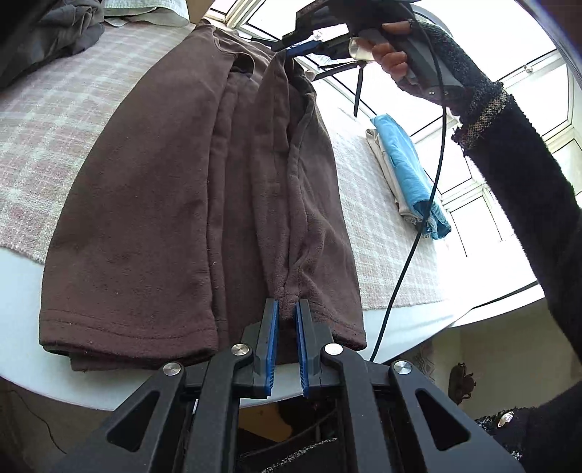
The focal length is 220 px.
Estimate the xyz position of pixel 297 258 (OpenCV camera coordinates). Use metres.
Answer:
(0.007, 0.008, 0.146)

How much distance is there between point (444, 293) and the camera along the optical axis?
0.507 meters

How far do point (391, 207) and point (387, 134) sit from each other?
207 millimetres

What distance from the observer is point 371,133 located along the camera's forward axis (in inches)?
19.47

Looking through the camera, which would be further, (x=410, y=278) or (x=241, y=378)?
(x=410, y=278)

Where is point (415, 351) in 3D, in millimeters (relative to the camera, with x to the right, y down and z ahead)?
(480, 397, 672)

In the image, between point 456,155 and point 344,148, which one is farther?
point 456,155

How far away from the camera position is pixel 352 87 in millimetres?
621

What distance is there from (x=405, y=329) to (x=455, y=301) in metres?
0.507

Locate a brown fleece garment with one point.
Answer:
[153,218]

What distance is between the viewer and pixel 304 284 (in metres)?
0.139

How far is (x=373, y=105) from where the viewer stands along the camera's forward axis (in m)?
0.683

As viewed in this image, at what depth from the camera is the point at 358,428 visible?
39mm

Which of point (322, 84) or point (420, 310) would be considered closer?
point (420, 310)

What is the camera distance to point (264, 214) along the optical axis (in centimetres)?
15.2

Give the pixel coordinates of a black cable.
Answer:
(430,202)

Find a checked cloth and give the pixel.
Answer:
(47, 120)

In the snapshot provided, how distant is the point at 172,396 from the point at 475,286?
1631 millimetres

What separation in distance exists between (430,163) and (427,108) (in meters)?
0.314

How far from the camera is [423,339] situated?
31.8 cm
